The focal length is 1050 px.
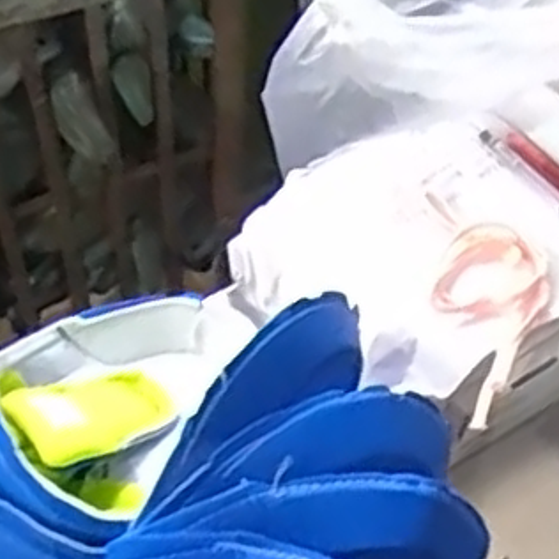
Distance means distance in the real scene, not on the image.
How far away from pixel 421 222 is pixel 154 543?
0.305m

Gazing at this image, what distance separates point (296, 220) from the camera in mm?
736

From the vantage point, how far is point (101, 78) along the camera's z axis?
1109 mm

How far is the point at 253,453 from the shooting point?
546 mm

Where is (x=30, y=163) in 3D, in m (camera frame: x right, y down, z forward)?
(-0.284, -0.132, 1.203)

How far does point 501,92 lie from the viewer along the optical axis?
2.250 ft

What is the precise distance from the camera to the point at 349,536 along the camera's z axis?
0.521 metres

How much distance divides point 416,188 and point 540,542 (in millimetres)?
258

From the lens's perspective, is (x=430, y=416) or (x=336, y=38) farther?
(x=336, y=38)

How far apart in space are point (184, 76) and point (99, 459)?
28.44 inches

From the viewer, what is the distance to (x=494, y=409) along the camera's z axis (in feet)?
2.086

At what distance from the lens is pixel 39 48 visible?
1.079m

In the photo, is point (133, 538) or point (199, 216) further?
point (199, 216)

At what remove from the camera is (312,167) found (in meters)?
0.755

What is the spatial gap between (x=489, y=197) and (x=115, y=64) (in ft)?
1.704

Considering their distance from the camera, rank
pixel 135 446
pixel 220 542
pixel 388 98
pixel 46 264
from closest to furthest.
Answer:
pixel 220 542 → pixel 135 446 → pixel 388 98 → pixel 46 264

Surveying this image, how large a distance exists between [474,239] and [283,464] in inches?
9.16

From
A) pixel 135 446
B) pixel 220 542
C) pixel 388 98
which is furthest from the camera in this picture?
pixel 388 98

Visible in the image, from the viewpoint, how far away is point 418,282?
2.217 ft

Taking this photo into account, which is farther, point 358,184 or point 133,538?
point 358,184

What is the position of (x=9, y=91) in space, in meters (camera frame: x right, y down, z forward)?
(-0.284, -0.198, 1.110)

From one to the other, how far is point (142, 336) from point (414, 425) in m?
0.226

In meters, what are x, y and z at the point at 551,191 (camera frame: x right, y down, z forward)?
(0.192, -0.062, 0.739)
